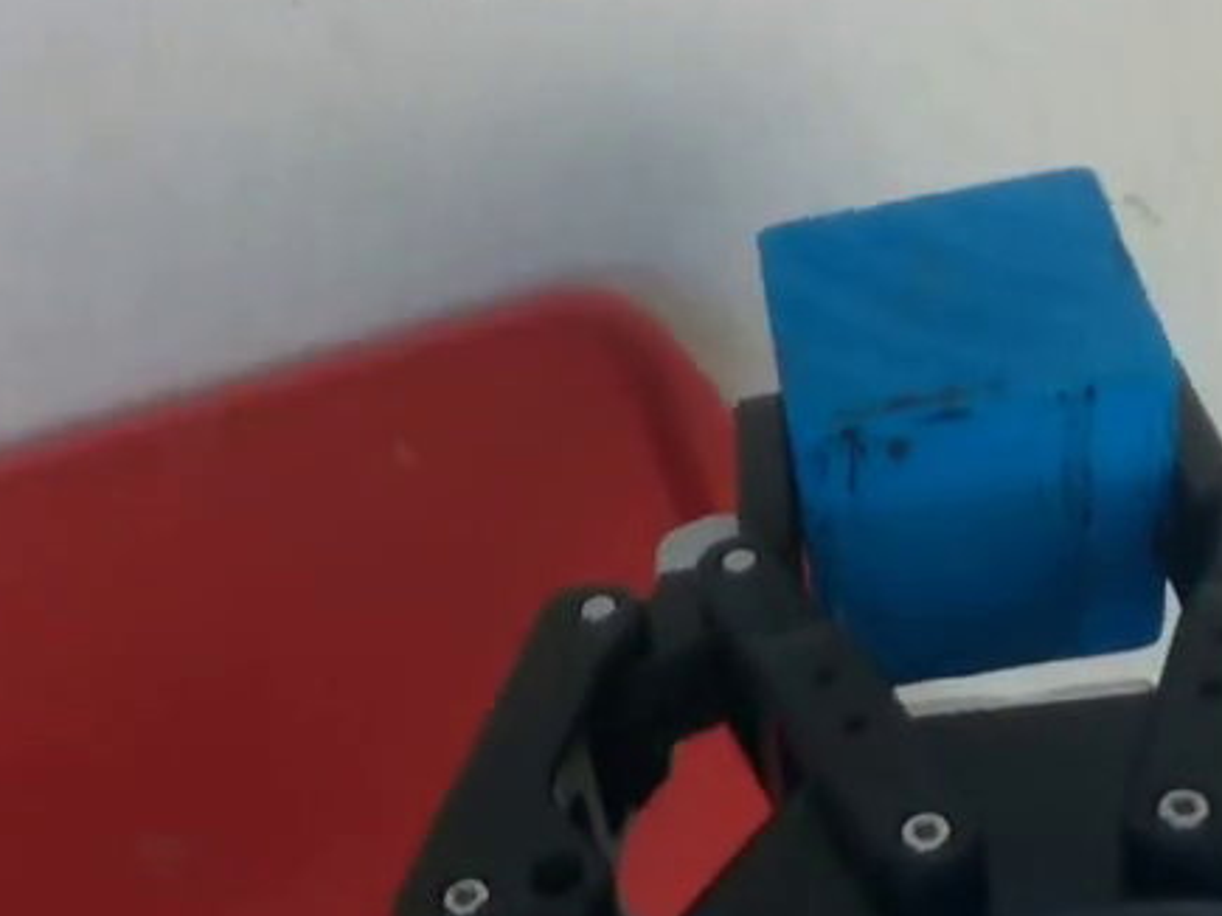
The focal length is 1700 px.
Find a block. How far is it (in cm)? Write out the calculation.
Pixel: (973, 347)
Opposite edges: (949, 194), (1023, 663)
Apparent size = √((1023 − 949)² + (663 − 194)²) = 475 px
Real size ≈ 5.9 cm
Distance from the camera = focal length × real size ÷ apparent size = 1700 × 5.9 ÷ 475 = 21.1 cm
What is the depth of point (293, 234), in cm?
35.4
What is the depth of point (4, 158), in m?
0.334
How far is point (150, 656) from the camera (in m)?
0.423
